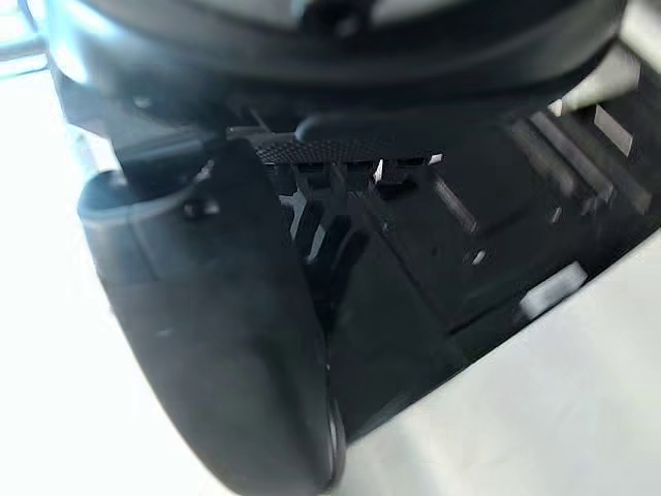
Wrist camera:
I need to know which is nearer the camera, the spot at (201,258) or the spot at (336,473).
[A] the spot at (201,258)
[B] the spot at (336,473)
A
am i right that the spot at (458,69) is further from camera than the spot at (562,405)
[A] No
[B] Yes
A
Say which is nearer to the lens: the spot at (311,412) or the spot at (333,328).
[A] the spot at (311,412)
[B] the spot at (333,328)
A
